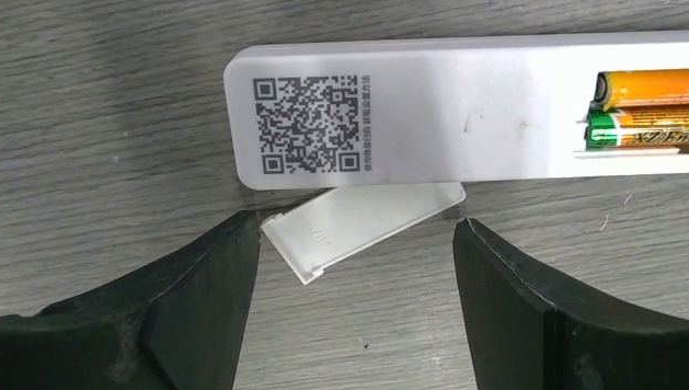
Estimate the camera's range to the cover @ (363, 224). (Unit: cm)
approx. 15.6 centimeters

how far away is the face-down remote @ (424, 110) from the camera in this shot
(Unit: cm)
approx. 11.6 centimeters

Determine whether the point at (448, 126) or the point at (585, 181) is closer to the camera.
the point at (448, 126)

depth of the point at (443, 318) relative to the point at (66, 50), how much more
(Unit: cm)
approx. 4.1 centimeters

